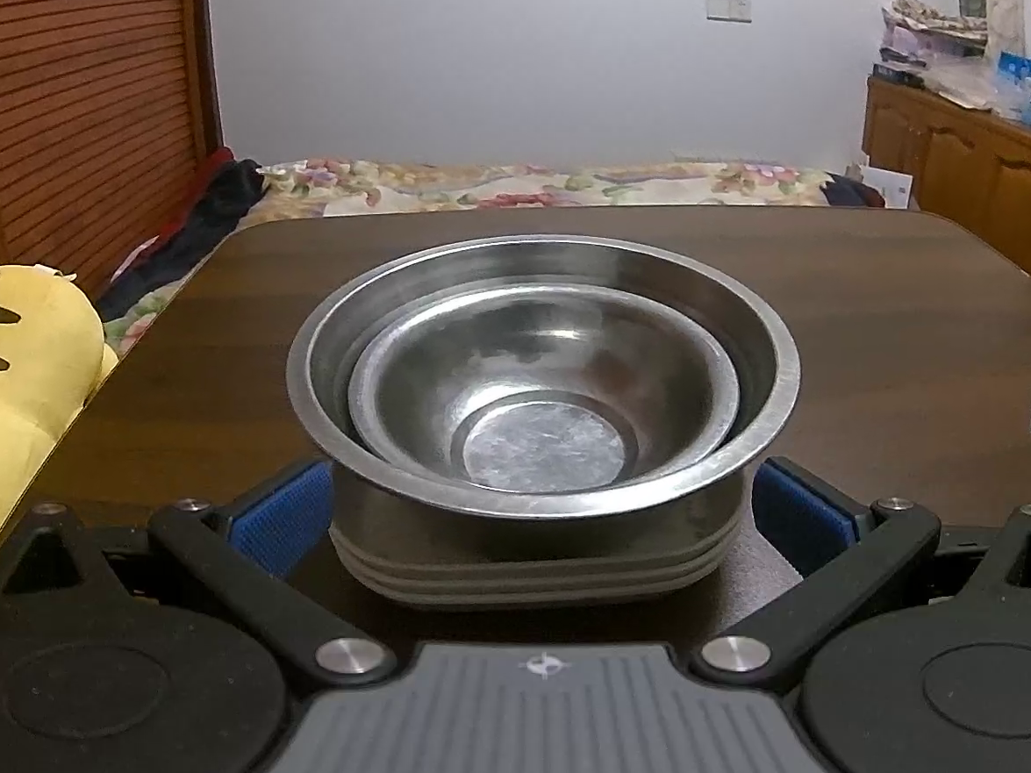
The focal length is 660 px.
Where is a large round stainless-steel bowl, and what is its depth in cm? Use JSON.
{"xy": [587, 360], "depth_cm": 27.7}
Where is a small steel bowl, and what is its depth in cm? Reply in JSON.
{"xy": [514, 387], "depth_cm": 27.7}
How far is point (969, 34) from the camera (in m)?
1.817
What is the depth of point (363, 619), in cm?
20.7
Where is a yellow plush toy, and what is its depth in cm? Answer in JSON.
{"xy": [22, 343], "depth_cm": 54.3}
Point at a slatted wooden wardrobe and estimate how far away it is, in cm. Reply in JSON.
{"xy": [26, 78], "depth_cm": 67.4}
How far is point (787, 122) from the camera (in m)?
2.317
